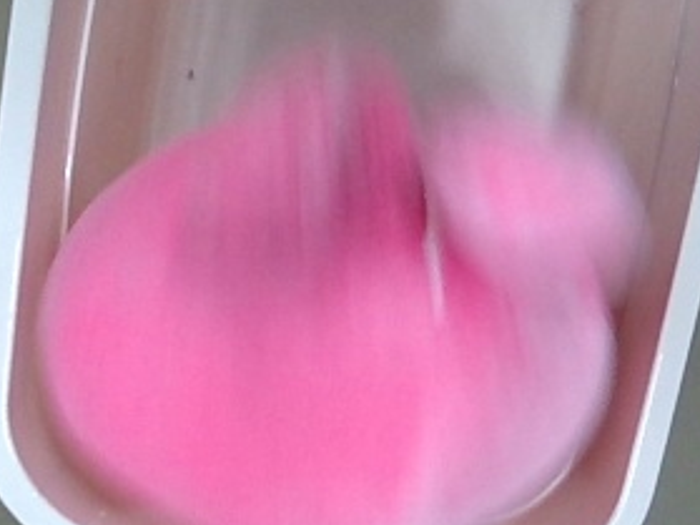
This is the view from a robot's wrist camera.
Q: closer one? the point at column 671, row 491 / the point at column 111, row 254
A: the point at column 111, row 254
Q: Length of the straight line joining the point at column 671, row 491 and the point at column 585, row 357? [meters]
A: 0.249 m
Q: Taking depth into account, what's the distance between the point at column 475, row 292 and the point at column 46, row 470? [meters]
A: 0.166 m
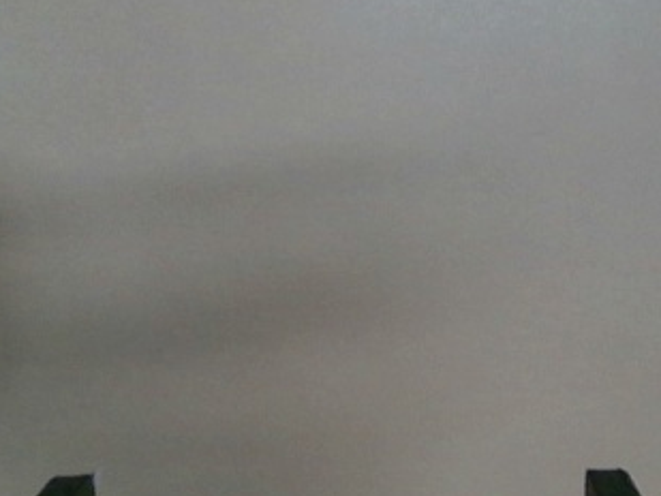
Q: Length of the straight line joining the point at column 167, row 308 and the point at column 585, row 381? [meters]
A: 0.323 m
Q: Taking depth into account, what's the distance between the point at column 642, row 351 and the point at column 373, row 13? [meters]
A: 0.325 m
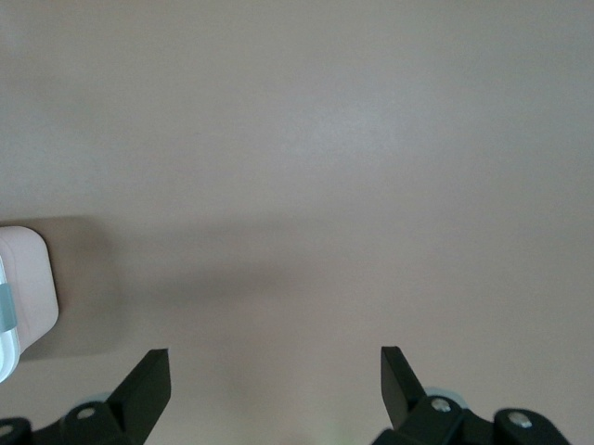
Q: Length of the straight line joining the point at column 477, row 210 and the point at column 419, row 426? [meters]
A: 0.594 m
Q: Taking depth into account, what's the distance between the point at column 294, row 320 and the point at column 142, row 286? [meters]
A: 0.278 m
